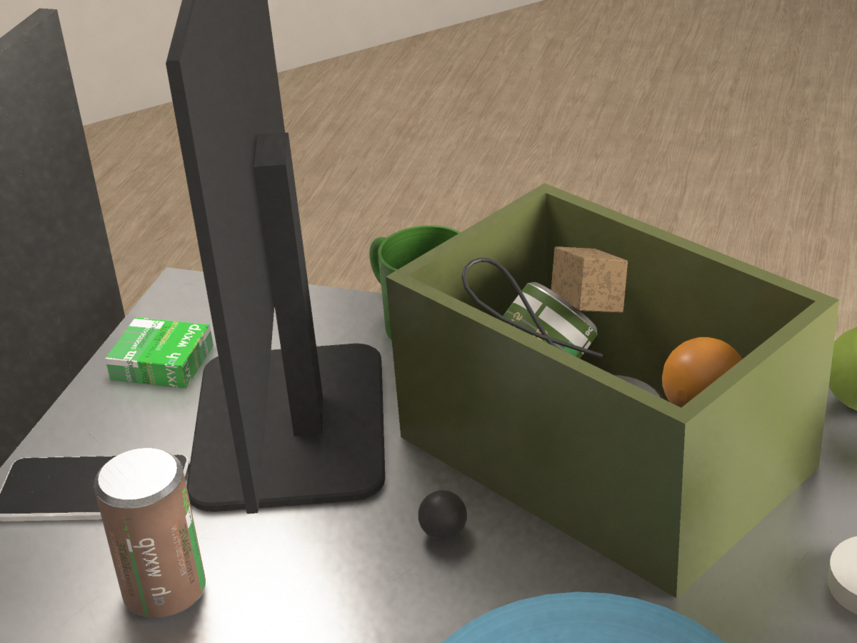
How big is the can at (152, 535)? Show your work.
True span ~ 13.2 cm
Opposite edges: (131, 450), (172, 614)
Span in the image = sqrt((172 - 131)**2 + (614 - 450)**2) = 169 px
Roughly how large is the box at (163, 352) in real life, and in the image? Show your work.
True span ~ 8.8 cm
Opposite edges: (113, 348), (205, 357)
Span in the image = sqrt((205 - 113)**2 + (357 - 348)**2) = 92 px
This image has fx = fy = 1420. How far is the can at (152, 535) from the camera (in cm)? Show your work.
Distance from the camera = focal length * true span / span in the image = 1420 * 13.2 / 169 = 110.9 cm
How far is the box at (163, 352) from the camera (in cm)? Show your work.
Distance from the camera = focal length * true span / span in the image = 1420 * 8.8 / 92 = 135.8 cm
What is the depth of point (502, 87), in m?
3.996
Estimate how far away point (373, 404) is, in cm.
129.2
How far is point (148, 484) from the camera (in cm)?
104.6
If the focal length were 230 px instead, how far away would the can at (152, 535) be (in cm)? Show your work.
Distance from the camera = focal length * true span / span in the image = 230 * 13.2 / 169 = 18.0 cm
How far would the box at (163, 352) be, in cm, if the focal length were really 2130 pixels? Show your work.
Distance from the camera = focal length * true span / span in the image = 2130 * 8.8 / 92 = 203.7 cm
